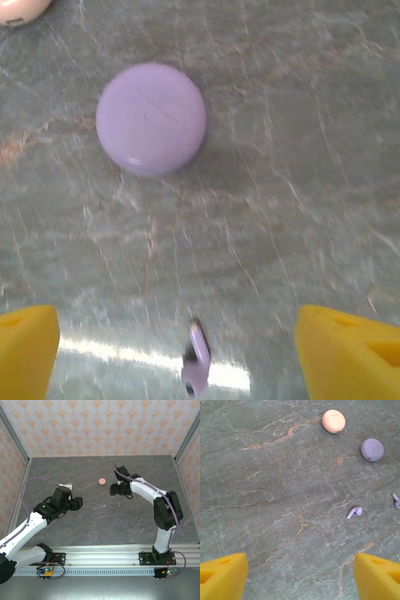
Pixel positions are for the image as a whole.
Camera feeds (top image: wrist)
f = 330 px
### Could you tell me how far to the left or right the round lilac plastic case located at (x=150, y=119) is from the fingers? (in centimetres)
1.1 centimetres to the left

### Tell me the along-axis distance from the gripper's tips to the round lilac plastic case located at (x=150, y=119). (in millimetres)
71 millimetres

